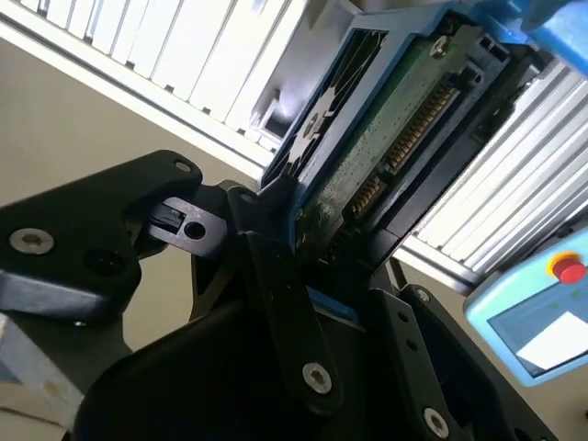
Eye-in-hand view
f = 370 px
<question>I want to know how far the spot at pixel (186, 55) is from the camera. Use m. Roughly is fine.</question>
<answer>About 0.35 m</answer>
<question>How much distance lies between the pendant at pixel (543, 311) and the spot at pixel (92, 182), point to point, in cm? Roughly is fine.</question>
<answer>About 53 cm</answer>
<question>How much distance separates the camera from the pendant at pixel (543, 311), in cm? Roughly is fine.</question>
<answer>About 45 cm</answer>
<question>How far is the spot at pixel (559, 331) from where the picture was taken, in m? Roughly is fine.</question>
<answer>About 0.47 m</answer>
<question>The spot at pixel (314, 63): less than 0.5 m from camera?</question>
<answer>Yep</answer>
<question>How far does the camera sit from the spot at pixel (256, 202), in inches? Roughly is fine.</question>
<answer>About 5 in</answer>
